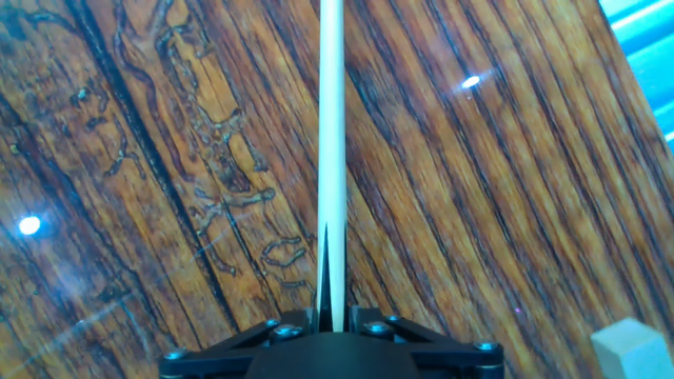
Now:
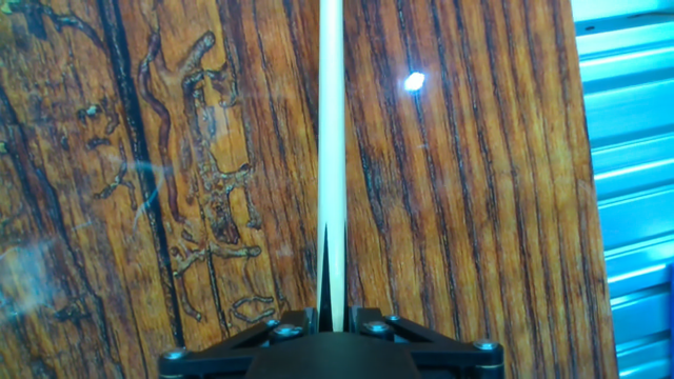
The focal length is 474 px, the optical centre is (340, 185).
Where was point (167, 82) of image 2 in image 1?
[142, 48]
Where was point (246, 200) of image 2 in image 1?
[247, 144]
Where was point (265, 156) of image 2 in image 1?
[252, 95]
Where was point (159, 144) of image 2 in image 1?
[150, 110]
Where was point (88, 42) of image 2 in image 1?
[63, 31]
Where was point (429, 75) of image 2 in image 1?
out of view
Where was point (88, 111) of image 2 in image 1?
[79, 95]
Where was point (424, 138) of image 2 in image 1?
[410, 34]
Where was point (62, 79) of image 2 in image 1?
[49, 72]
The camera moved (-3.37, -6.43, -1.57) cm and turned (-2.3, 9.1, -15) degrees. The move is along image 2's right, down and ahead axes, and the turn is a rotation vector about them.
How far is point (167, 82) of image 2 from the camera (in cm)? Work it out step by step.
Match in image 1: (142, 48)
Lens distortion: small
Without the rotation = (142, 48) rotated by (2.3, -9.1, 15) degrees = (94, -46)
Disparity in y = -46 - 82 = -128 px
Pixels from centre = -46 - 185 = -231 px
Depth = (focal length * move down - pixels from centre * move ahead) / disparity = (474 * (-6.43) - (-231) * (-1.57)) / (-128) = (-3047.82 - 362.67) / (-128) = -3410.49 / (-128) = 26.6 cm
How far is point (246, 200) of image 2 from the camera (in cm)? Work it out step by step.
Match in image 1: (247, 144)
Lens distortion: small
Without the rotation = (247, 144) rotated by (2.3, -9.1, 15) degrees = (183, 89)
Disparity in y = 89 - 200 = -111 px
Pixels from centre = 89 - 185 = -96 px
Depth = (focal length * move down - pixels from centre * move ahead) / disparity = (474 * (-6.43) - (-96) * (-1.57)) / (-111) = (-3047.82 - 150.72) / (-111) = -3198.54 / (-111) = 28.8 cm
